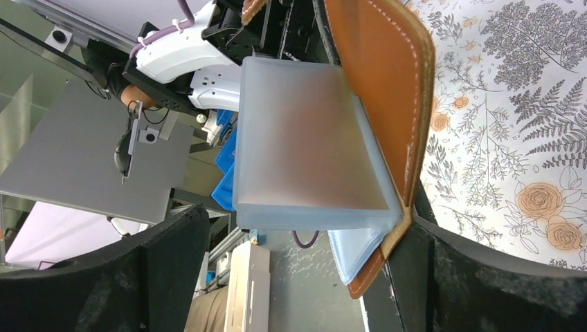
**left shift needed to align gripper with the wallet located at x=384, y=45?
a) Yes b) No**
b

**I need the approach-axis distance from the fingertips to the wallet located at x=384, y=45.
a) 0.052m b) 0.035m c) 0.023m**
c

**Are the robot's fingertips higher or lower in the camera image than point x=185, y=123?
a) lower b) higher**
a

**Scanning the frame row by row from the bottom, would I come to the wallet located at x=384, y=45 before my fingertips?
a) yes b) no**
b

